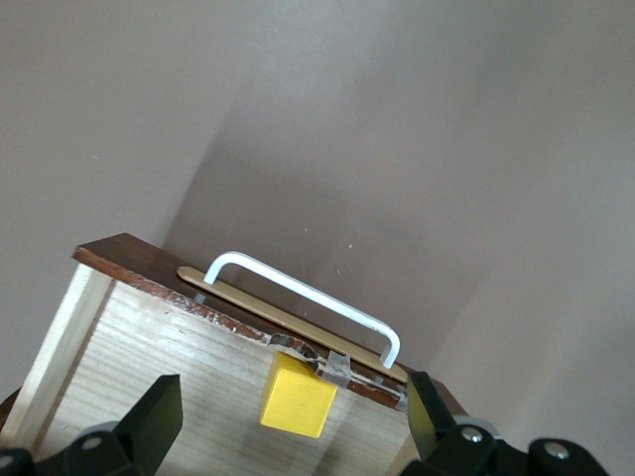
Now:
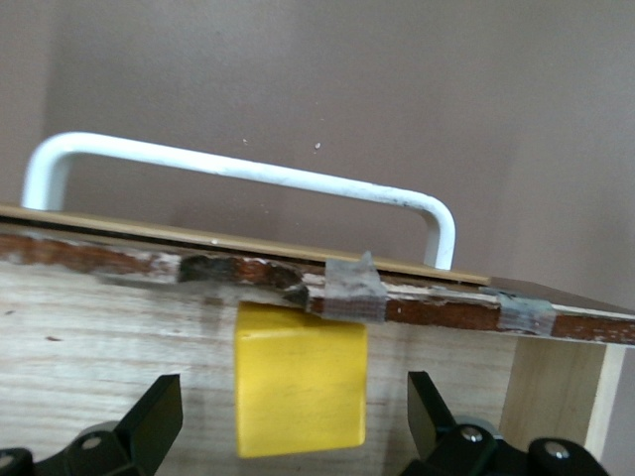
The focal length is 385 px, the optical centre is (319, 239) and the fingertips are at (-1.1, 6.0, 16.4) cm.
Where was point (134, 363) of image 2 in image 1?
[215, 357]
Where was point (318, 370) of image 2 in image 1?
[309, 397]
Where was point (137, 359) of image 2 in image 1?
[217, 355]
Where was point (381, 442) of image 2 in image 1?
[327, 442]
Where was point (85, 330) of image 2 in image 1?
[198, 333]
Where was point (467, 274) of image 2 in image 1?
[396, 374]
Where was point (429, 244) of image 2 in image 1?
[384, 350]
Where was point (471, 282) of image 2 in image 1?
[396, 379]
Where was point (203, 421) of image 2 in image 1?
[238, 398]
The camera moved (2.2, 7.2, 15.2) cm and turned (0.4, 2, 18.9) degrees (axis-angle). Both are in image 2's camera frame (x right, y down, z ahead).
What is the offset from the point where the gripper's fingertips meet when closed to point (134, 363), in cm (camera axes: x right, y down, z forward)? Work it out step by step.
In image 1: (215, 357)
Lens distortion: small
With the camera's turn undone = (215, 357) rotated by (-0.4, -2, -18.9) degrees = (245, 391)
Shift in x = 245 - 134 = 111 px
Pixels from centre = 245 - 319 = -74 px
Depth = (focal length * move right - pixels from centre * move ahead) / shift = (385 * 2.2 - (-74) * 15.2) / 111 = (847 - (-1124.8)) / 111 = 1971.8 / 111 = 17.8 cm
Right of the camera = (x - centre x) * depth / focal length = (134 - 319) * 17.8 / 385 = -8.6 cm
Down from the camera = (y - centre y) * depth / focal length = (363 - 239) * 17.8 / 385 = 5.7 cm
From the fingertips = (right, down, depth) - fingertips = (-8.6, 5.7, 17.8) - (-1.1, 6.0, 16.4) = (-7.5, -0.3, 1.4) cm
Between the fingers? no
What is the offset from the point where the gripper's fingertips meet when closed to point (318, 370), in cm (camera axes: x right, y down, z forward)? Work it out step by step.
In image 1: (309, 397)
Lens distortion: small
With the camera's turn undone = (309, 397) rotated by (-0.4, -2, -18.9) degrees = (348, 397)
Shift in x = 348 - 318 = 30 px
Pixels from centre = 348 - 319 = 29 px
Depth = (focal length * move right - pixels from centre * move ahead) / shift = (385 * 2.2 - 29 * 15.2) / 30 = (847 - 440.8) / 30 = 406.2 / 30 = 13.5 cm
Right of the camera = (x - centre x) * depth / focal length = (318 - 319) * 13.5 / 385 = 0.0 cm
Down from the camera = (y - centre y) * depth / focal length = (370 - 239) * 13.5 / 385 = 4.6 cm
From the fingertips = (right, down, depth) - fingertips = (0.0, 4.6, 13.5) - (-1.1, 6.0, 16.4) = (1.1, -1.4, -2.9) cm
Between the fingers? maybe
